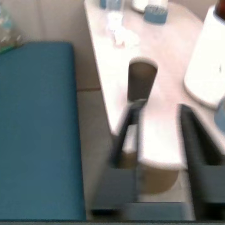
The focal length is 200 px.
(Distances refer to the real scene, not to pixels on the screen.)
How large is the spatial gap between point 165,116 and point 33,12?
1.158 metres

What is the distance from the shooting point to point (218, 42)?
0.478 metres

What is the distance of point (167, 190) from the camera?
1.194 metres

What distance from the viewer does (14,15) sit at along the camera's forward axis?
1.313m

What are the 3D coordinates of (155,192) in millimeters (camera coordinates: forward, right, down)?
(1181, 259, 481)

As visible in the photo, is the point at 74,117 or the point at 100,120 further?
the point at 100,120

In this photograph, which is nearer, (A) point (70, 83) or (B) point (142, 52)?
(B) point (142, 52)

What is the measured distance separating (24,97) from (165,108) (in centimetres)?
69.6

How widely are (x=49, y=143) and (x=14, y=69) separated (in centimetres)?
55.4

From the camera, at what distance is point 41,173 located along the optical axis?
0.721 meters

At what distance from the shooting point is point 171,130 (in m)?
0.520

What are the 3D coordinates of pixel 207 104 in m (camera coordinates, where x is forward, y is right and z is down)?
(0.582, 0.288, -0.024)

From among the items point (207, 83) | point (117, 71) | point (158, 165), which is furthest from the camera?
point (117, 71)

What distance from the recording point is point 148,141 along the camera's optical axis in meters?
0.491

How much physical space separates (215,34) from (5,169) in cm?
76.6

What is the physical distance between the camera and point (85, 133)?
1484mm

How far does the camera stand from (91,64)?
1.632m

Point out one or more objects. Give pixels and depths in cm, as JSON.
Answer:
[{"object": "cup", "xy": [142, 79], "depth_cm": 50.2}]
